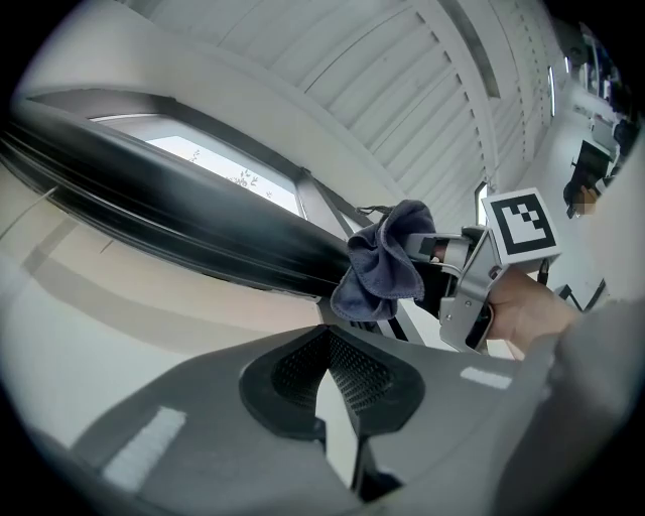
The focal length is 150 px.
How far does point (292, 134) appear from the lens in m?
0.743

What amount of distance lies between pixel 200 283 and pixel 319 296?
175 millimetres

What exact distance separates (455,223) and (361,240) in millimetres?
2916

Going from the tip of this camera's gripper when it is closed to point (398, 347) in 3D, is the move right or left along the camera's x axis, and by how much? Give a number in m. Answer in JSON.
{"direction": "right", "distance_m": 0.030}

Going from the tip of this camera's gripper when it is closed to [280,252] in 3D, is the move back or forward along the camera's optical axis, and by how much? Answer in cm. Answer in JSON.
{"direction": "forward", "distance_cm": 4.9}

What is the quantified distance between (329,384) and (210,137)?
108.1 cm

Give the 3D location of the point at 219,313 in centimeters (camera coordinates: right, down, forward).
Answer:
(-11.7, 6.6, 14.4)

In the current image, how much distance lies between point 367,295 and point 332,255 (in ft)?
0.221

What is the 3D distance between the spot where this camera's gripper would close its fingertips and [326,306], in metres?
0.136

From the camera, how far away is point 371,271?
0.154 metres

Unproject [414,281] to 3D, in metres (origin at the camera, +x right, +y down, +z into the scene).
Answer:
(0.084, 0.024, 0.127)

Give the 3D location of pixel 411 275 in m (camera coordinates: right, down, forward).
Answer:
(0.083, 0.019, 0.132)

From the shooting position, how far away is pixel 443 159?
49.84 inches

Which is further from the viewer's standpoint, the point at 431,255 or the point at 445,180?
the point at 445,180

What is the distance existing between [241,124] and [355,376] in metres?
1.083

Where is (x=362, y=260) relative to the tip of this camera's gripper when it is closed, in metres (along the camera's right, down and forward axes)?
(0.033, -0.048, 0.050)

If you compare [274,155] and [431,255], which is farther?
[274,155]

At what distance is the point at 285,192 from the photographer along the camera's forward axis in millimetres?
746

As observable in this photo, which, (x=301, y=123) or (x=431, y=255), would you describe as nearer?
(x=431, y=255)

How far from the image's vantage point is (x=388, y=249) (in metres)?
0.143

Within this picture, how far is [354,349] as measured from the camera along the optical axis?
0.074m

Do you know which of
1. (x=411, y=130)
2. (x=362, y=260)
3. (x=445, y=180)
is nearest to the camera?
(x=362, y=260)

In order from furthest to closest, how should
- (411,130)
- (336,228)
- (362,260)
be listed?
(411,130) > (336,228) > (362,260)

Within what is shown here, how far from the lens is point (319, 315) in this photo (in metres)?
0.242

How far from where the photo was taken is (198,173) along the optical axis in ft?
0.348

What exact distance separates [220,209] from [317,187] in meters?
0.530

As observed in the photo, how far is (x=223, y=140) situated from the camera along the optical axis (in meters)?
0.604
